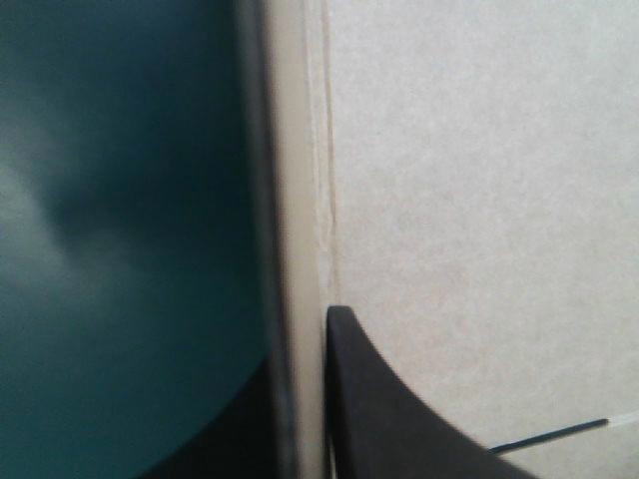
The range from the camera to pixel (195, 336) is 159 millimetres.
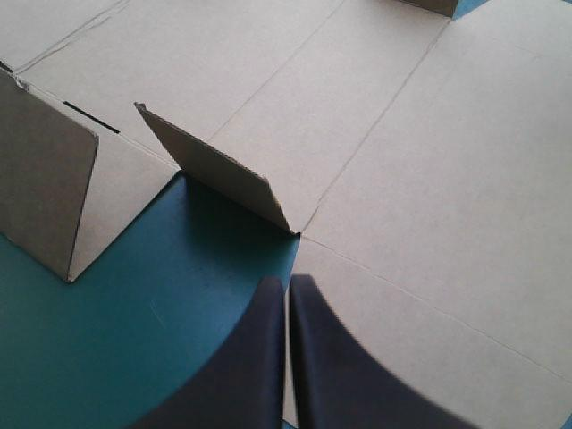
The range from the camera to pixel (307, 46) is 406 millimetres.
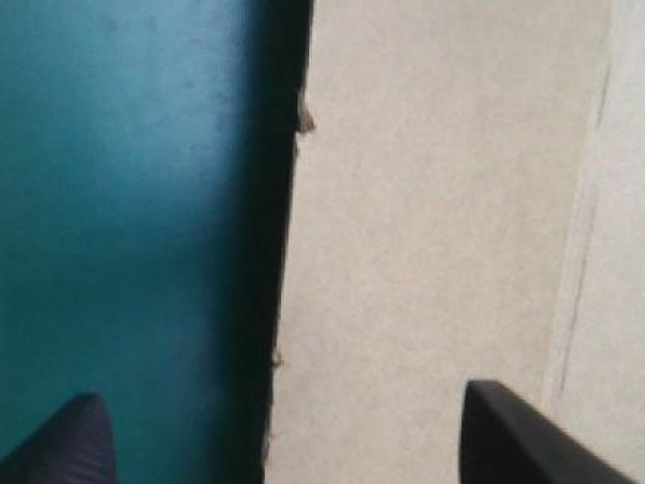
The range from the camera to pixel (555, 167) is 221 millimetres.
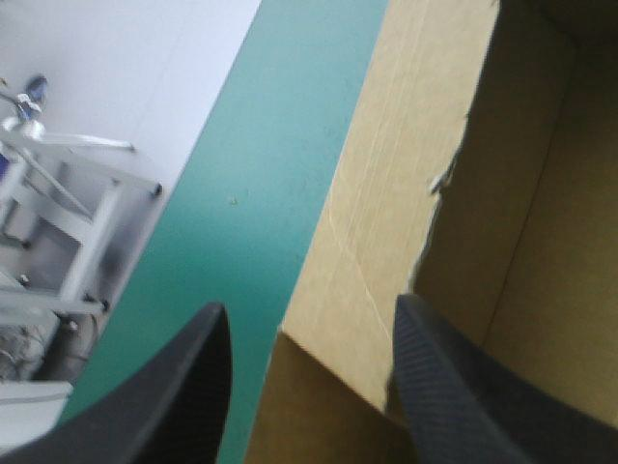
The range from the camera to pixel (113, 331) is 649 millimetres.
